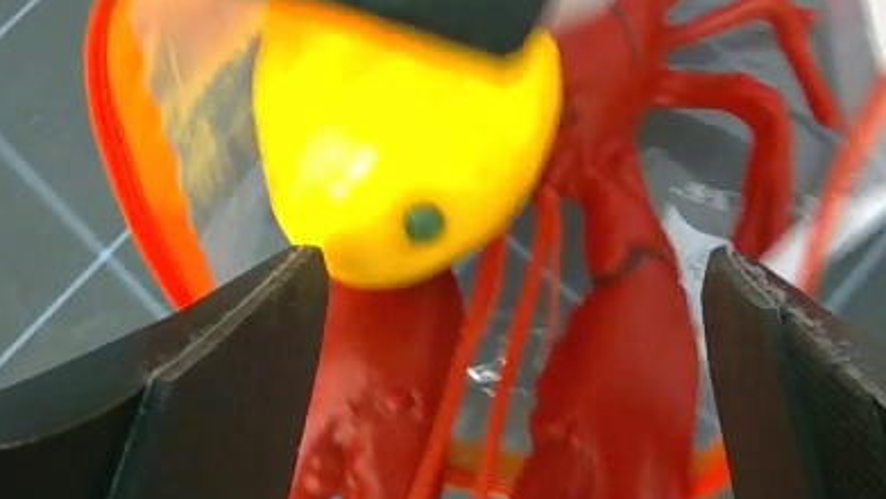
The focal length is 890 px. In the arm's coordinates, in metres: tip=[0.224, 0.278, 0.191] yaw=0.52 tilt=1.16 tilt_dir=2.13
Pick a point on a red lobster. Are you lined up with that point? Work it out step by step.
Red lobster: pixel (601, 491)
Going straight down, the gripper lands at: (557, 348)
Error right in the picture ≈ 0.015 m
Error up in the picture ≈ -0.038 m
Picture right, in the arm's axes = (cos(yaw), sin(yaw)) = (cos(0.52), sin(0.52)) = (0.868, 0.497)
Picture up, in the arm's axes = (-sin(yaw), cos(yaw)) = (-0.497, 0.868)
Move = error right · picture right + error up · picture up = 0.015 · (0.868, 0.497) + (-0.038) · (-0.497, 0.868) = (0.032, -0.026) m
Target = tip + move = (0.224, 0.278) + (0.032, -0.026) = (0.256, 0.252) m
Distance to move = √(0.032² + (-0.026)²) = 0.041 m
Lined up (within 0.02 m)? 0.041 ≥ 0.02, so no
